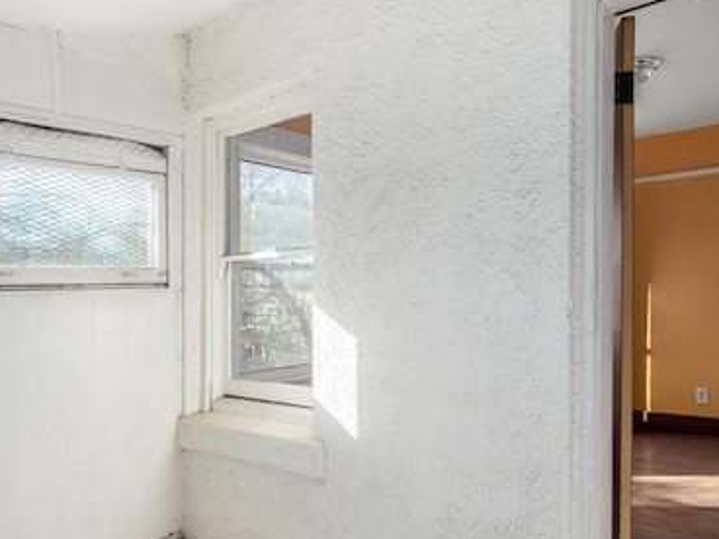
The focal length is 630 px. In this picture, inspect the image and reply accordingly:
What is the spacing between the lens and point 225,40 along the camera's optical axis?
9.22 ft

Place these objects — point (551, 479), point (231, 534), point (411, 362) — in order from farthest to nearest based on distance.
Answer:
1. point (231, 534)
2. point (411, 362)
3. point (551, 479)

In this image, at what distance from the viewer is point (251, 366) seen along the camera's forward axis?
2.93m

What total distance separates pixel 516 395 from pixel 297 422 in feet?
3.49

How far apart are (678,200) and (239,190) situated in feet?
13.9

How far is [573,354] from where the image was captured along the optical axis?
1.79 meters

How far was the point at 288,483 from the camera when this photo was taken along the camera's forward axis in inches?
97.3

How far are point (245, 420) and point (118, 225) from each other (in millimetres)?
1028

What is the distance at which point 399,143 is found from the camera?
2.19 meters

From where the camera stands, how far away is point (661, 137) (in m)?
5.82

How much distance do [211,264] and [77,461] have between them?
1.05 m

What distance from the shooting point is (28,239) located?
2.45m

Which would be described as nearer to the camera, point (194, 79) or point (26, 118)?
point (26, 118)

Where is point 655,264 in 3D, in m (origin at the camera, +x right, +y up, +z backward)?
(2.58, 0.03, -5.75)

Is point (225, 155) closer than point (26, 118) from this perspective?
No

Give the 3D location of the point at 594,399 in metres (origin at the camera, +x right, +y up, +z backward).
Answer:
(0.65, -0.37, -1.80)

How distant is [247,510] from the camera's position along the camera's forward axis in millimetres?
2616

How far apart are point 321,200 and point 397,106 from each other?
0.46m

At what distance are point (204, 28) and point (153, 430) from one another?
6.01 feet

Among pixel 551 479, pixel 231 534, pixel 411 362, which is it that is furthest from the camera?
pixel 231 534

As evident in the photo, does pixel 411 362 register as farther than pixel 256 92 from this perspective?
No

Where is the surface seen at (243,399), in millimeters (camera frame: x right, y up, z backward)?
(-546, -609, -2902)

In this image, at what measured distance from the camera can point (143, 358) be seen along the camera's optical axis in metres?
2.78
